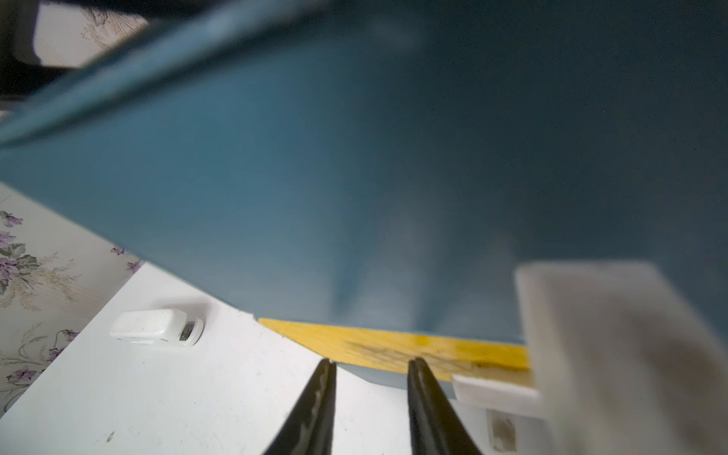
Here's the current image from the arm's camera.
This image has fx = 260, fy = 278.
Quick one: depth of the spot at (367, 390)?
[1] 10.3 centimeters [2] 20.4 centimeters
2
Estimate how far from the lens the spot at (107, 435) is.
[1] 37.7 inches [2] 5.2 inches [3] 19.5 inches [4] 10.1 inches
4
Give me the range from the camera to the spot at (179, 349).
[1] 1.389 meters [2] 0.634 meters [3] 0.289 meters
3
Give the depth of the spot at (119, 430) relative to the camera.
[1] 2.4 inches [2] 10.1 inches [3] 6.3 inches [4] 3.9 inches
2
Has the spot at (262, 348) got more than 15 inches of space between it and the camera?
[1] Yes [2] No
2
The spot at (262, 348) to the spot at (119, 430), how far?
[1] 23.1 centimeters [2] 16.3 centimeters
2
